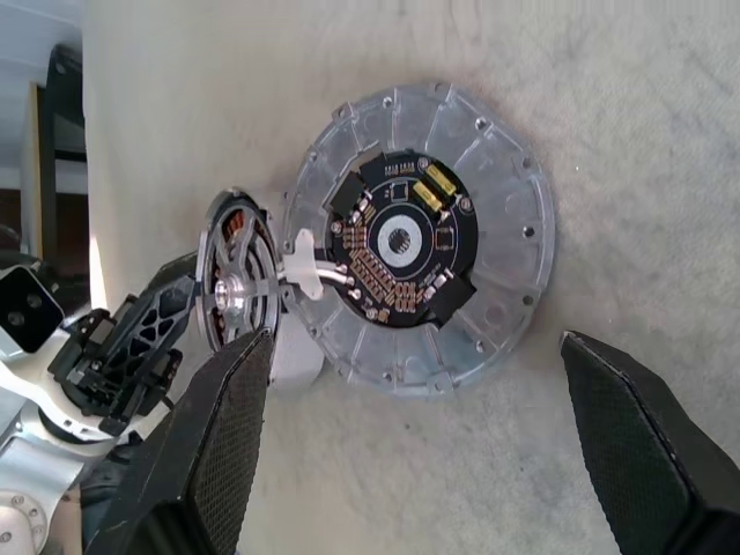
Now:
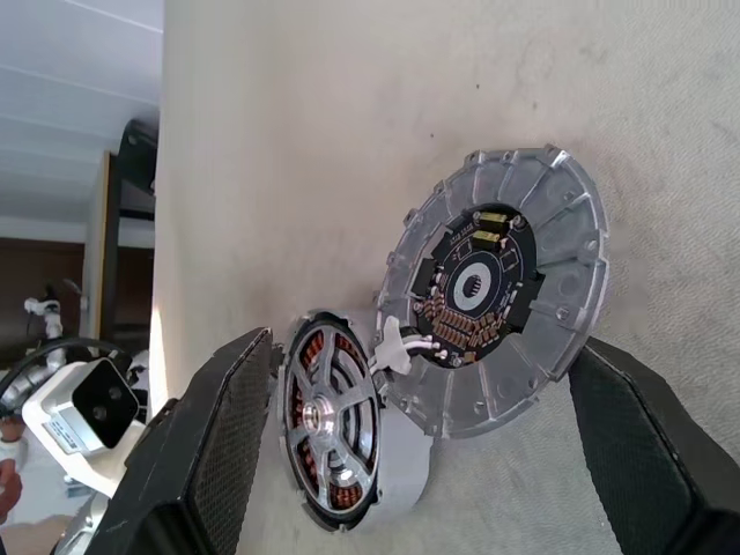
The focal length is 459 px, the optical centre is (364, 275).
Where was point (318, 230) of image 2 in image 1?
[238, 119]
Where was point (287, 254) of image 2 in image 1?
[211, 150]
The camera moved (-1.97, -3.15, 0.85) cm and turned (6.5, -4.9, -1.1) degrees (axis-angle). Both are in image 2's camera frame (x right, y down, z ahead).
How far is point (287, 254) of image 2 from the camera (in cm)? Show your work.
Same point in image 1: (211, 150)
Lens distortion: small
With the camera's turn undone = (211, 150) rotated by (-6.5, 4.9, 1.1) degrees = (258, 204)
Parallax in y = 204 - 254 = -50 px
Pixels from centre = 204 - 275 = -71 px
Depth = (focal length × move down - pixels from centre × move ahead) / parallax = (459 × (-3.15) - (-71) × 0.85) / (-50) = (-1445.85 - (-60.35)) / (-50) = -1385.5 / (-50) = 27.7 cm
